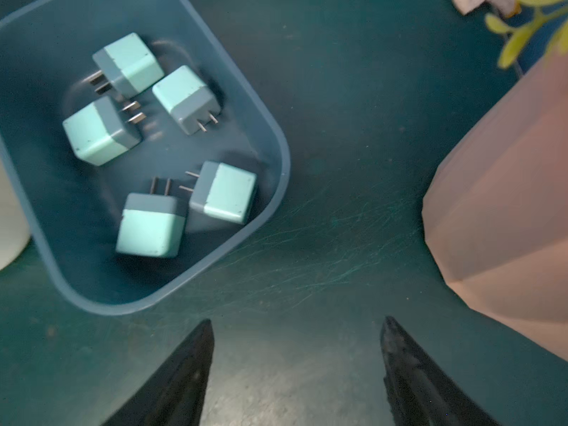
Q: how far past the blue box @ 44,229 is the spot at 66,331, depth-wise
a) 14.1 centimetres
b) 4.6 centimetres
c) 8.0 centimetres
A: b) 4.6 centimetres
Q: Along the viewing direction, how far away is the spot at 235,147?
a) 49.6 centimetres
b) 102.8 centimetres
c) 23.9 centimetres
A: c) 23.9 centimetres
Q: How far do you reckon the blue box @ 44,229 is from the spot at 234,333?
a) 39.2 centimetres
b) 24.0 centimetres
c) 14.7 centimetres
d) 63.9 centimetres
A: c) 14.7 centimetres
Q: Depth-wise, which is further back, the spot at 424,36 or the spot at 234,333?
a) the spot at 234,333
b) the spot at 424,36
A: b) the spot at 424,36
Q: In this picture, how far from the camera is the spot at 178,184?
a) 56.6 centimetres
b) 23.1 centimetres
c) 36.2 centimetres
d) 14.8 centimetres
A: b) 23.1 centimetres
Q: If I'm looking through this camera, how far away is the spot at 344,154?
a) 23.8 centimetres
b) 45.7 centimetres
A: a) 23.8 centimetres
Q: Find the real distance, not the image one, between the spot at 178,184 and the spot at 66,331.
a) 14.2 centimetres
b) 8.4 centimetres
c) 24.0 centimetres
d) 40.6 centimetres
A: a) 14.2 centimetres
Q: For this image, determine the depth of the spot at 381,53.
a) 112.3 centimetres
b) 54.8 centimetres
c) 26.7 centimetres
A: c) 26.7 centimetres
